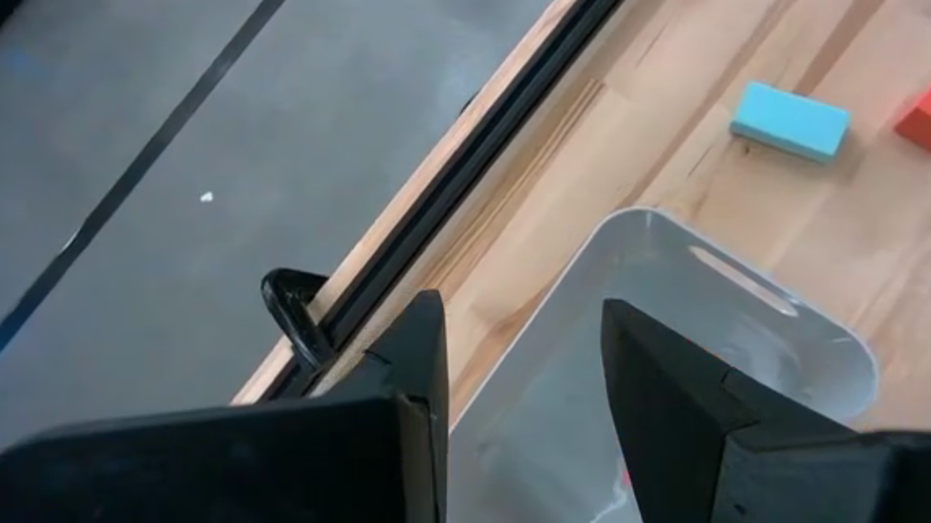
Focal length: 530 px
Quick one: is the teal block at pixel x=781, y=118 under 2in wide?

yes

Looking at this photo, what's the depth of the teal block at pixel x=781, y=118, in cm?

31.5cm

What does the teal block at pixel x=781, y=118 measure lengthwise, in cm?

6.0cm

